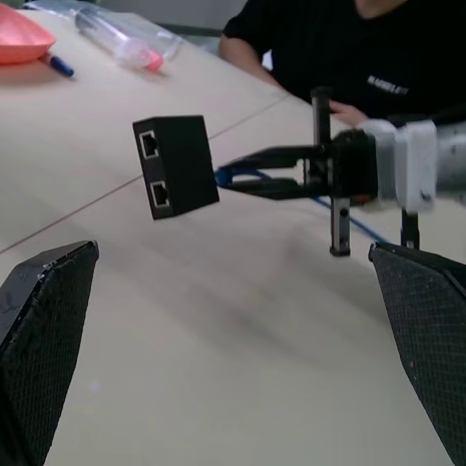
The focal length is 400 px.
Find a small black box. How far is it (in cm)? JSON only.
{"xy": [173, 150], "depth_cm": 22.2}
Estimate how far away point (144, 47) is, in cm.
54.7
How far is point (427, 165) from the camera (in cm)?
24.5
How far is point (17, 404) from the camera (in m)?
0.060
